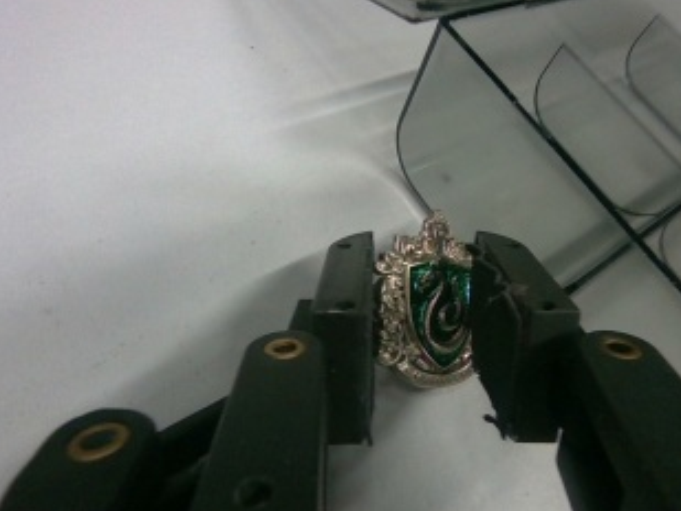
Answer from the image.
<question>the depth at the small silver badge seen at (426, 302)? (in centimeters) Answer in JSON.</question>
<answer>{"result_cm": 9.1}</answer>
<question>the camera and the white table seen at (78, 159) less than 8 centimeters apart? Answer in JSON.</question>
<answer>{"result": false}</answer>
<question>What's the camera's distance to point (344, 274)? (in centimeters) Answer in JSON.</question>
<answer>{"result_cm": 8.1}</answer>
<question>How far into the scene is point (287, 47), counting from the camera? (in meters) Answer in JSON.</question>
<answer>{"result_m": 0.149}</answer>
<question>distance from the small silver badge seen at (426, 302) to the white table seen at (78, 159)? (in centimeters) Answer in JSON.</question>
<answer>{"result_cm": 8.7}</answer>
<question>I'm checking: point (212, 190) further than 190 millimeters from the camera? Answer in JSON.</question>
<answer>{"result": false}</answer>
